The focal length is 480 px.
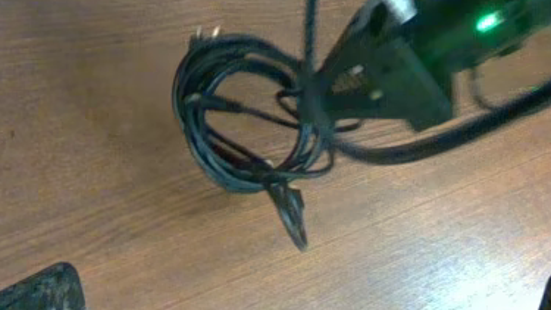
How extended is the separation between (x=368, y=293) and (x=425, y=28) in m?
0.30

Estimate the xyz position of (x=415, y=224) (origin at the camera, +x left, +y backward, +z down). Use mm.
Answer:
(-153, -515, 75)

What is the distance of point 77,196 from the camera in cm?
40.8

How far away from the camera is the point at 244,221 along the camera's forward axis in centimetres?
45.1

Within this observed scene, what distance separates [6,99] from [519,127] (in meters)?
0.59

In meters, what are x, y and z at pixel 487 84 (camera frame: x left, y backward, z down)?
(-0.287, -0.617, -0.096)

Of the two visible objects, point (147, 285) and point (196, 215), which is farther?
point (196, 215)

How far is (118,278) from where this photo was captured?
0.40 meters

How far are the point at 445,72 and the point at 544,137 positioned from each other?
0.46 metres

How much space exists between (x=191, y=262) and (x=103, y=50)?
0.21 meters

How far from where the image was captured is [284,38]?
1.719 ft

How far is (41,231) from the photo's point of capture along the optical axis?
0.39 meters

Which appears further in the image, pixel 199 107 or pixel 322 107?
pixel 199 107

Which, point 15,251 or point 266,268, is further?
point 266,268

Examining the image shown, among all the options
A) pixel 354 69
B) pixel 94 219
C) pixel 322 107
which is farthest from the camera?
pixel 94 219

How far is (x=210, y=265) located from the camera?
0.43 meters

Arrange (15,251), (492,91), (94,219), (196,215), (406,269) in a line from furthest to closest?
(492,91), (406,269), (196,215), (94,219), (15,251)

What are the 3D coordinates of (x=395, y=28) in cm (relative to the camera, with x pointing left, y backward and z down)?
(-6.8, -26.0, -7.1)

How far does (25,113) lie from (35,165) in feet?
0.15

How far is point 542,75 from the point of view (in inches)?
26.21

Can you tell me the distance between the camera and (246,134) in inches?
18.72

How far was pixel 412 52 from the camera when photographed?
0.845 feet

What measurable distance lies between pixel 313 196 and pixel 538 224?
0.31 m
